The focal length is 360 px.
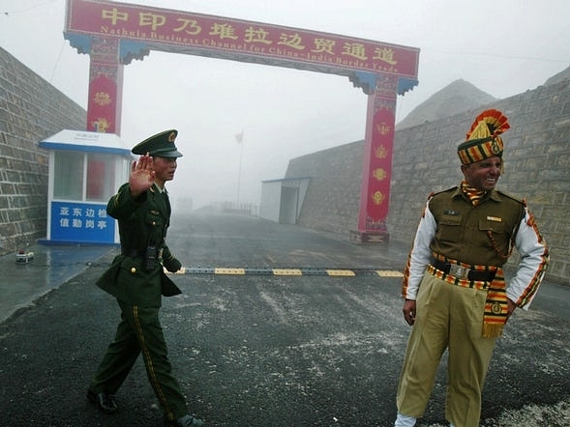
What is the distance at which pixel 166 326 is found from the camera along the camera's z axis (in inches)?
161

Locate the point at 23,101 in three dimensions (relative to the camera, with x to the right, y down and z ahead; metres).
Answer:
(-6.93, -2.97, 9.71)

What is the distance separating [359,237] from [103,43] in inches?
391

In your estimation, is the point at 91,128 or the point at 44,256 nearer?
the point at 44,256

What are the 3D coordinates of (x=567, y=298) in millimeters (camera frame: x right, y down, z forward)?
(4990, 1496, 6357)

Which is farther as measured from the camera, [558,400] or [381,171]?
[381,171]

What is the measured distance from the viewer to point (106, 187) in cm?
961

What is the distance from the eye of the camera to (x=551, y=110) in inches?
354

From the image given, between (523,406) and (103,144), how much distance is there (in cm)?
971

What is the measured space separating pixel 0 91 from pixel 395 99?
11.2 meters

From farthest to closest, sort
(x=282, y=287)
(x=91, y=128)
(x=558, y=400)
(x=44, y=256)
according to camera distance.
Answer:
(x=91, y=128) > (x=44, y=256) > (x=282, y=287) > (x=558, y=400)

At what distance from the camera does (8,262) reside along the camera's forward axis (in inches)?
264

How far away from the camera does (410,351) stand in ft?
7.31

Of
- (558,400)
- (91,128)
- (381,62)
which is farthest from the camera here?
(381,62)

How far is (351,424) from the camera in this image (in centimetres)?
247

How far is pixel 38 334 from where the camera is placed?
11.9 feet

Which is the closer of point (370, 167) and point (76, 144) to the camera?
point (76, 144)

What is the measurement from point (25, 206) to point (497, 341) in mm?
9984

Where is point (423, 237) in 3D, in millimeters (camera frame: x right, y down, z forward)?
(905, 155, 2362)

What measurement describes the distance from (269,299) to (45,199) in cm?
817

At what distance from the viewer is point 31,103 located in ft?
33.5

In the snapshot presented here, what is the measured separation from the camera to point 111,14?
10.5 m

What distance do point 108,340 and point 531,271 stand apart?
143 inches
